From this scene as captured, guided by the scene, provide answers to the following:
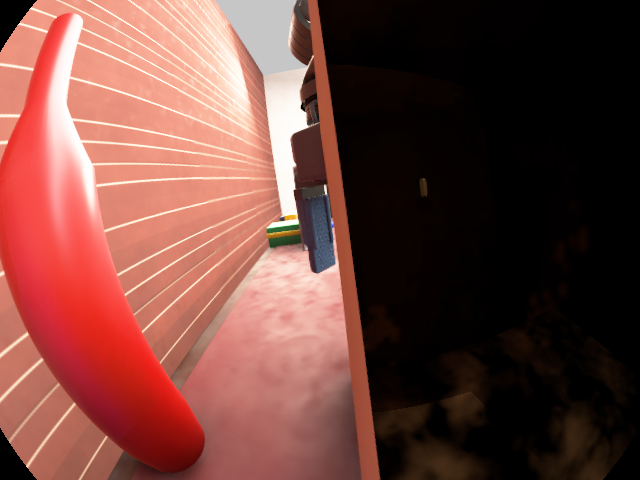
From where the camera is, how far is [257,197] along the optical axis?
2.07 meters

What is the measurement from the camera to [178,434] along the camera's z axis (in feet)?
0.24

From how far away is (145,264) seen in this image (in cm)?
62.2

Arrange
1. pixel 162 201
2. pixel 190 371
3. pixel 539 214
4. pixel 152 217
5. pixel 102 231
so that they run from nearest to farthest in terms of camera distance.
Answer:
1. pixel 102 231
2. pixel 539 214
3. pixel 190 371
4. pixel 152 217
5. pixel 162 201

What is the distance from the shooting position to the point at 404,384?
0.439ft

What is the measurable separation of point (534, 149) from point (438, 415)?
0.21 m

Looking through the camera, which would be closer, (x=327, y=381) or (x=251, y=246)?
(x=327, y=381)

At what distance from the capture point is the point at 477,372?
0.12m

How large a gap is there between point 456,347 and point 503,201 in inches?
4.89

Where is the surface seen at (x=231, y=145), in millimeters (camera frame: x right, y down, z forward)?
(-674, -720, 1510)

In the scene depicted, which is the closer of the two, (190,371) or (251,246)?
(190,371)

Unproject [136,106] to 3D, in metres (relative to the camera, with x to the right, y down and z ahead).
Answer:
(-0.702, -0.511, 0.540)

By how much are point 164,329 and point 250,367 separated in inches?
29.20

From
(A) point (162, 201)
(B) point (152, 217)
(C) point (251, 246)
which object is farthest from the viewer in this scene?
(C) point (251, 246)

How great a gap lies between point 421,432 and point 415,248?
0.392 feet

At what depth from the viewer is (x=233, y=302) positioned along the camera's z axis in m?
0.31

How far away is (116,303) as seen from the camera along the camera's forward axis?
6.9 centimetres

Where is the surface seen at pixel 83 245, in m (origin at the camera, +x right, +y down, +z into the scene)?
(-0.094, 0.002, 0.053)

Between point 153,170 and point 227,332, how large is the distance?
2.680ft

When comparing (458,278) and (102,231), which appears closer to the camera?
(102,231)

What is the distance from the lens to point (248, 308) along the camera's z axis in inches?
11.00

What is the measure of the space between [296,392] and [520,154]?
9.72 inches

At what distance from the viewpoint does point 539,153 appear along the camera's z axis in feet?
0.35
